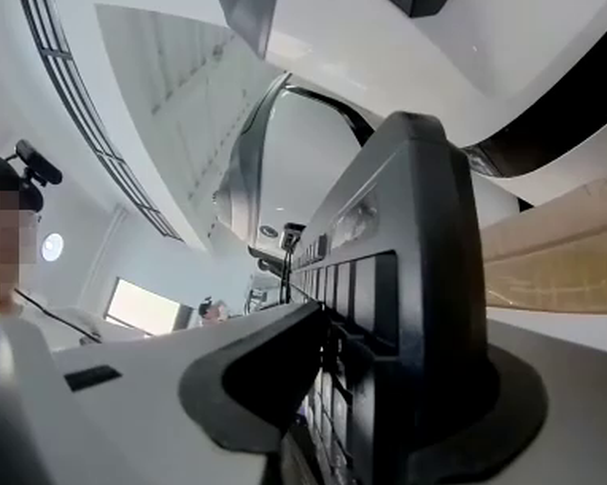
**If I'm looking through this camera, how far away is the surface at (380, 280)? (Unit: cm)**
8.9 cm

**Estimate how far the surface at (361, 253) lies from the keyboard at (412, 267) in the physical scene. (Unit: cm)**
3.7 cm

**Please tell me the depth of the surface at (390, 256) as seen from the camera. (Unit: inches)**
3.2 in

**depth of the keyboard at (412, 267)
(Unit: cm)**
6.8 cm

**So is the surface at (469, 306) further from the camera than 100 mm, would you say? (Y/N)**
N

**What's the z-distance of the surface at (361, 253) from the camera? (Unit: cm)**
10.4 cm

